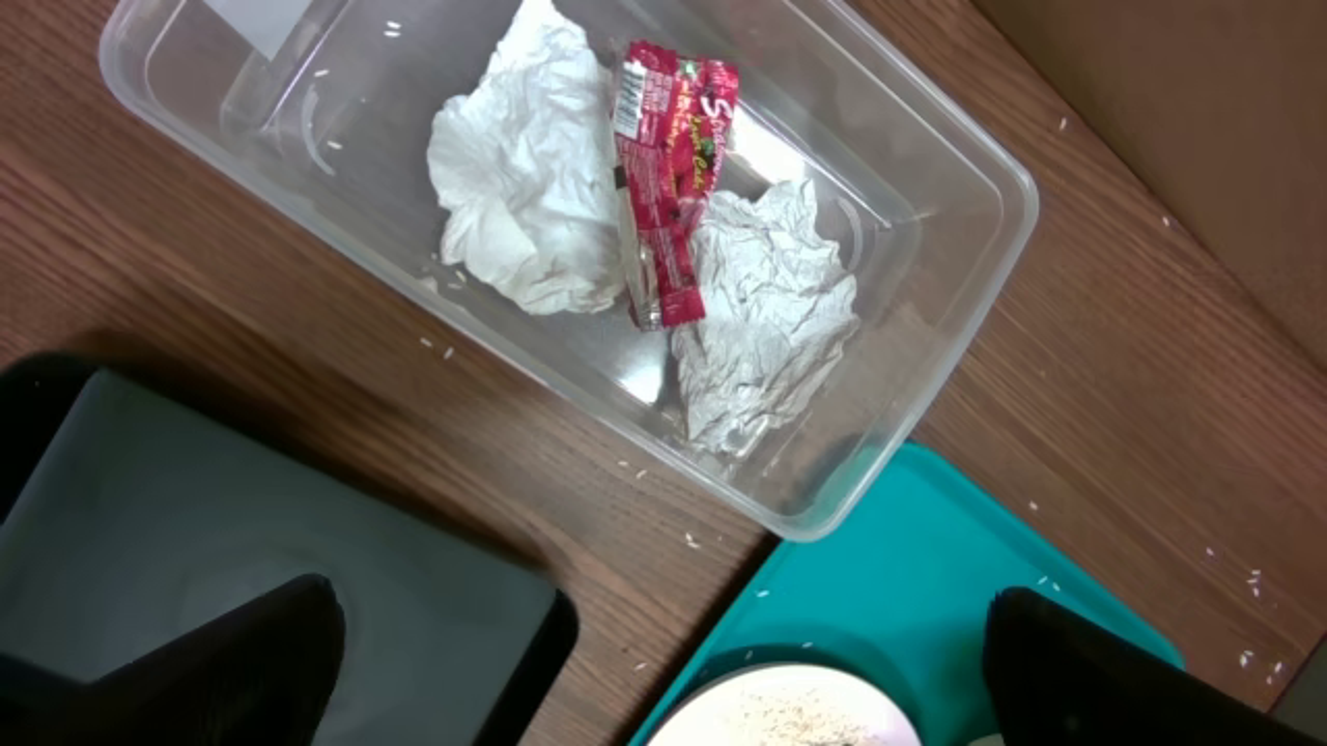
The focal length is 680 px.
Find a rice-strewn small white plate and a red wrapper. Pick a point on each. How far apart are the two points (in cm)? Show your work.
Rice-strewn small white plate: pixel (795, 703), depth ≈ 39.1 cm
Red wrapper: pixel (674, 106), depth ≈ 32.4 cm
Offset across the image ≈ 32.9 cm
Depth offset = 39.1 - 32.4 = 6.7 cm
Total distance = √(offset across the image² + depth offset²) = √(32.9² + 6.7²) = 33.6 cm
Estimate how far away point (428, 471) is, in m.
0.348
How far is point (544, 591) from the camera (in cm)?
36.1
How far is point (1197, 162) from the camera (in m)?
0.379
